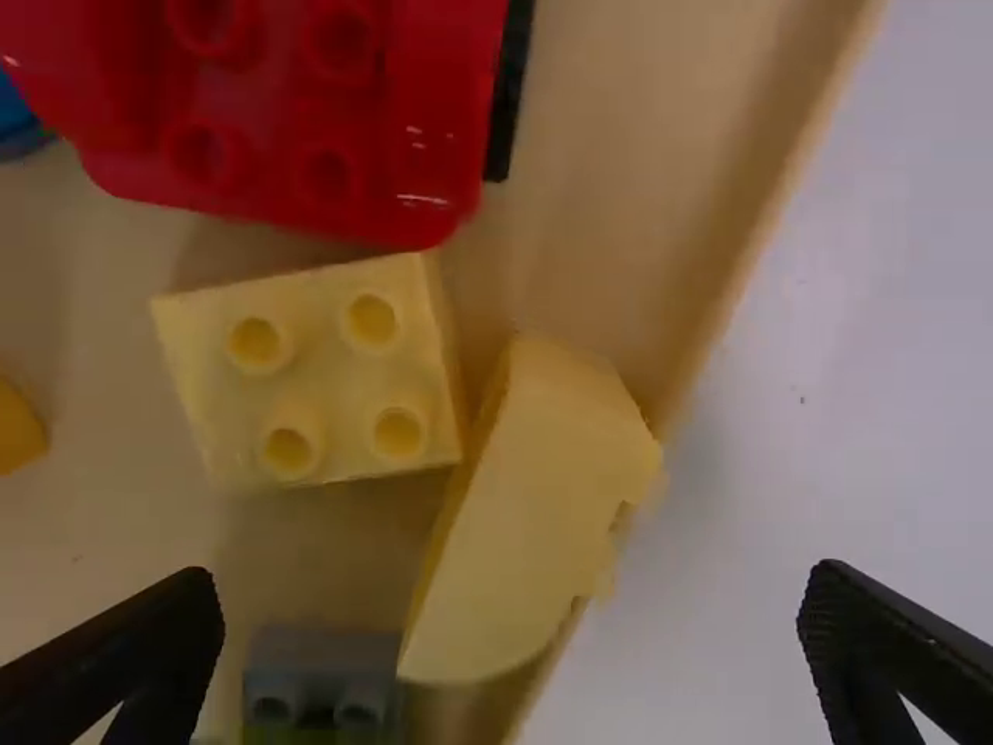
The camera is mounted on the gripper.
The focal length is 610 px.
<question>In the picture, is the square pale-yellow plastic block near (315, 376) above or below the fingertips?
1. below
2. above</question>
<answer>2</answer>
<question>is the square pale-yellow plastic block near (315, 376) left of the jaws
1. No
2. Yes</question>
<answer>2</answer>
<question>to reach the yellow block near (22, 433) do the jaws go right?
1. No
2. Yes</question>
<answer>1</answer>
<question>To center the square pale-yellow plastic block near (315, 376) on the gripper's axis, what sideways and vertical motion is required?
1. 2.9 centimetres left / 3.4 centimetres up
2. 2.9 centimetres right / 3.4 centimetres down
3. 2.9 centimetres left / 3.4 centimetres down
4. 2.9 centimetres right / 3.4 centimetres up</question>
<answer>1</answer>
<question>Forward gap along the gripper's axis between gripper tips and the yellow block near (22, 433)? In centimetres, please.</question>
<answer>2.3 centimetres.</answer>
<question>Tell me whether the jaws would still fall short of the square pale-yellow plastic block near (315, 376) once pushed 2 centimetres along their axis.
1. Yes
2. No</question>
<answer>2</answer>
